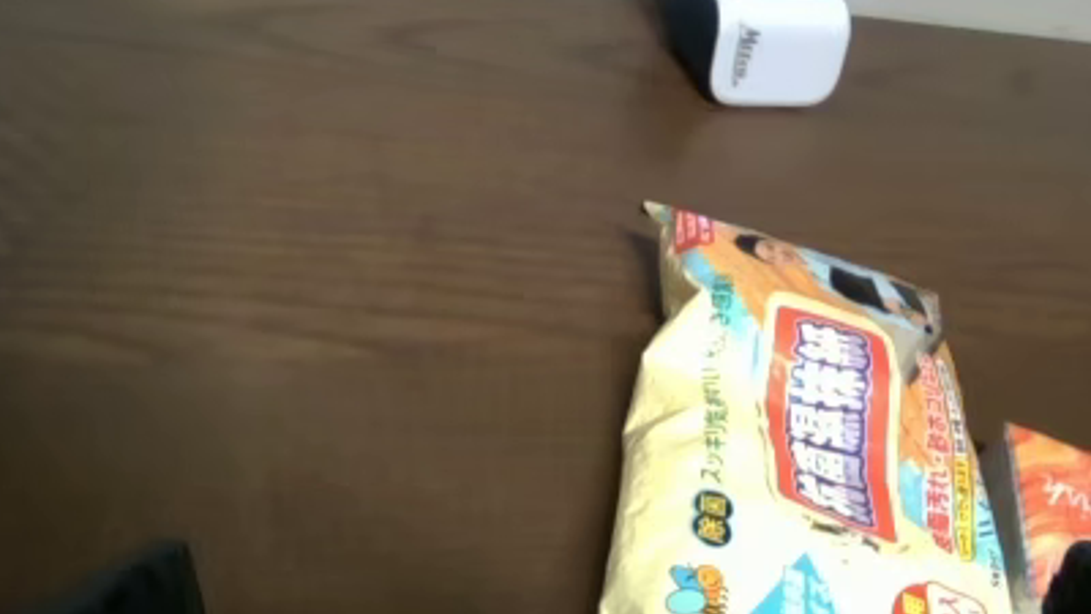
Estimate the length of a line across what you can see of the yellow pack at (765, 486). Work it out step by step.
Physical size: about 12.0 cm
Edges: (625, 463), (991, 523)
Size in the image = sqrt((991 - 625)^2 + (523 - 463)^2) = 371 px
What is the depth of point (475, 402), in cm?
30.7
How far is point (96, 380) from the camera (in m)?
0.279
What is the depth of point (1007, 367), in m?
0.386
